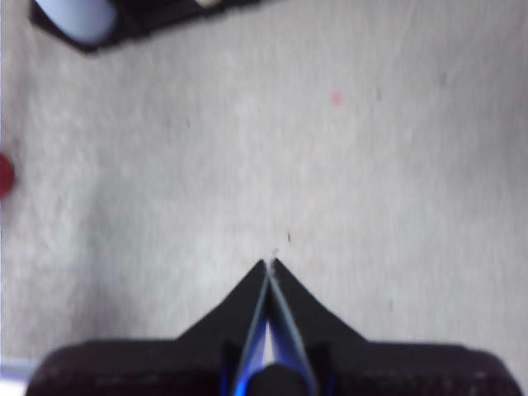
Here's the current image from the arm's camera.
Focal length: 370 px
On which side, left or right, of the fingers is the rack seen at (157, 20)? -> left
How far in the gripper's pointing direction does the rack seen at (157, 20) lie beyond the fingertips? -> 338 mm
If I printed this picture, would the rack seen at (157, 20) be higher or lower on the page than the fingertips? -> higher
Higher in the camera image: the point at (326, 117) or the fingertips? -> the point at (326, 117)
